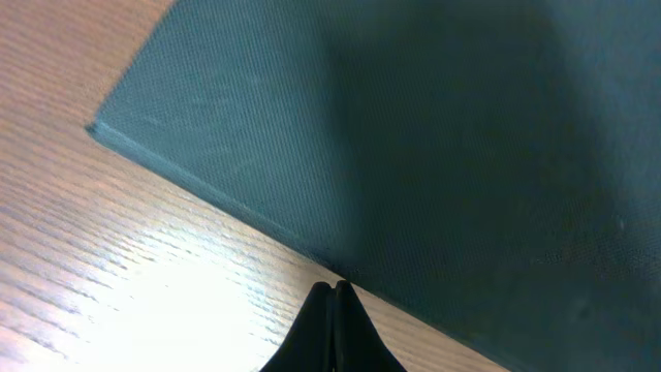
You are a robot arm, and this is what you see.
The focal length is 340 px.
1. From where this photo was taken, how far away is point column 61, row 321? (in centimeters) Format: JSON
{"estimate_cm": 14.8}
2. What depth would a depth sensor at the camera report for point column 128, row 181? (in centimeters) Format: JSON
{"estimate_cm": 15.7}
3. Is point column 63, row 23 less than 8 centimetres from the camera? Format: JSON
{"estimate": false}
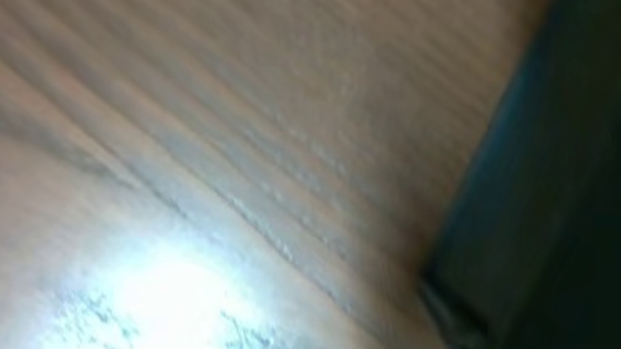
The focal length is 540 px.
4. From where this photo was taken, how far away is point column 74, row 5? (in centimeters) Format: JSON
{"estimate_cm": 15.7}
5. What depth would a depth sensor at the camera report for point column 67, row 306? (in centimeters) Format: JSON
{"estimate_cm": 15.4}
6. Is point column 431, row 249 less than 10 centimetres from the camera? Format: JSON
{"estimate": false}
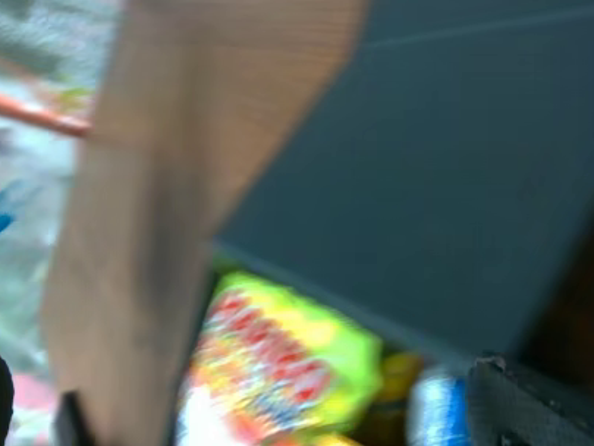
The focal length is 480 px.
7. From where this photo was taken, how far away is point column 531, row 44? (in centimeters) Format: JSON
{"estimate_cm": 24.6}
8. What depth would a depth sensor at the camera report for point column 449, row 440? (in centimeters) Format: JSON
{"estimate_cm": 20.8}
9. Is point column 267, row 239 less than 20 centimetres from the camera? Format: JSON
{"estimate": false}
